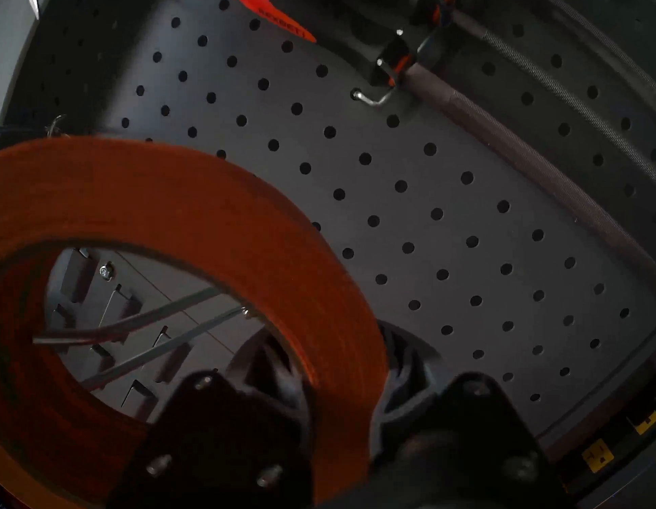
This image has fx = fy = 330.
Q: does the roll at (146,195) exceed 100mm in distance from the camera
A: no
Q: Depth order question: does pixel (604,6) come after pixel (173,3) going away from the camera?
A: no
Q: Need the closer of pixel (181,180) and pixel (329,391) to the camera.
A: pixel (181,180)
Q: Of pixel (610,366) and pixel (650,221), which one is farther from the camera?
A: pixel (610,366)
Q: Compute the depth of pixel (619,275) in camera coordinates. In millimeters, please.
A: 164mm
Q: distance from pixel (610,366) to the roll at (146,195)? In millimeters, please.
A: 256mm
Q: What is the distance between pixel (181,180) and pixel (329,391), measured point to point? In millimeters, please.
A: 60mm
